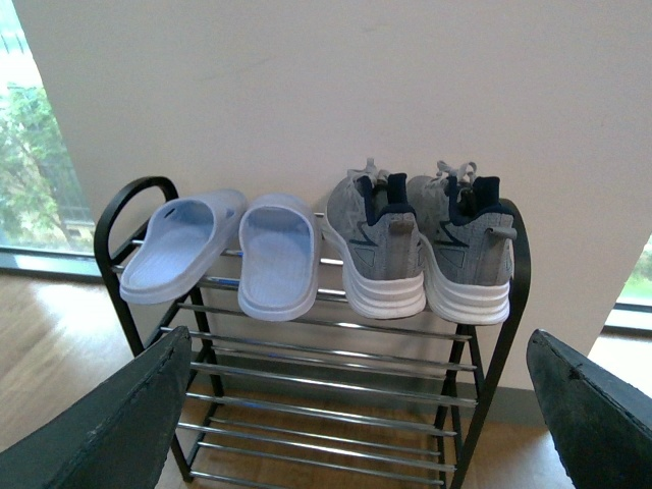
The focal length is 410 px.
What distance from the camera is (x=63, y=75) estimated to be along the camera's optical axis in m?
0.557

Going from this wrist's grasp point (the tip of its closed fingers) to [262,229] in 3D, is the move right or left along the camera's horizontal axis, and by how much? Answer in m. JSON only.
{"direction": "left", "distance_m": 0.087}

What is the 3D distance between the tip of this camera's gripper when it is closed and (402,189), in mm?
309

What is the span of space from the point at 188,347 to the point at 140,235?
0.476 m

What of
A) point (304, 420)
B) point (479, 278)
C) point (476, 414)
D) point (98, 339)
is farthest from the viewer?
point (98, 339)

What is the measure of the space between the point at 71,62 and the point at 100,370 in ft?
2.678

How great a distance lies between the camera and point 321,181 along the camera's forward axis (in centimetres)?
56.6

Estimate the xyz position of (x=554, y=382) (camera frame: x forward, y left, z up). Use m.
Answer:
(0.088, -0.050, -0.029)

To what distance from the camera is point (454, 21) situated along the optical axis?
45.7 cm

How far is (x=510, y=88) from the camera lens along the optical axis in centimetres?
48.3

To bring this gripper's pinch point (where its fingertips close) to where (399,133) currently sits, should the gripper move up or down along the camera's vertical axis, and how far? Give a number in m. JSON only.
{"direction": "up", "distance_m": 0.171}

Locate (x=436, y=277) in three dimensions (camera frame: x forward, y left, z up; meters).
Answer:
(0.388, -0.105, -0.027)

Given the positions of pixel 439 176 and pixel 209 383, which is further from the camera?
pixel 209 383

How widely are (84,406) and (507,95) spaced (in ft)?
1.760

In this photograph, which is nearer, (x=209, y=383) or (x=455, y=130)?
(x=455, y=130)

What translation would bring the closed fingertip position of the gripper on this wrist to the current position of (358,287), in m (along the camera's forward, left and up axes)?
(0.299, -0.023, -0.015)

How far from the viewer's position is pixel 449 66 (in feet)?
1.576

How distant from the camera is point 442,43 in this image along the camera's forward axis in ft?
1.540

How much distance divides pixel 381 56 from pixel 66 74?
43.1 cm

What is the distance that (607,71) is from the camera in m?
0.460

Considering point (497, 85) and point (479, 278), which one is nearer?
point (479, 278)

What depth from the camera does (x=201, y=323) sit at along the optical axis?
2.455 ft

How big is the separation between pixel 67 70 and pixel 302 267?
17.13 inches

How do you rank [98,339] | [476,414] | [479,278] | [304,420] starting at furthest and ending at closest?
[98,339] → [304,420] → [476,414] → [479,278]

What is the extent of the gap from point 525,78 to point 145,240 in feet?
1.577

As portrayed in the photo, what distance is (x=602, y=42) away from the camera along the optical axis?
447mm

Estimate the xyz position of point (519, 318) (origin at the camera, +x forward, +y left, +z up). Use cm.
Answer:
(36.1, -17.2, -6.2)
